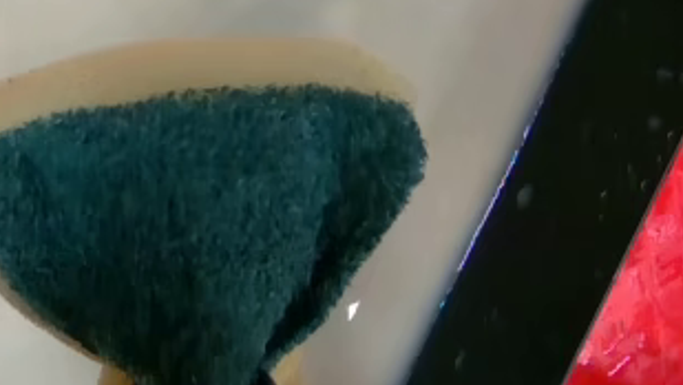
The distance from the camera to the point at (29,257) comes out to 0.073m.
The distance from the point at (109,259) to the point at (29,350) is 0.093m.
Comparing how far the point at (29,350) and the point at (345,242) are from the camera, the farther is the point at (29,350).
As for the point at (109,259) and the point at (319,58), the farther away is the point at (319,58).
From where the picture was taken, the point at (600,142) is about 0.190m away.
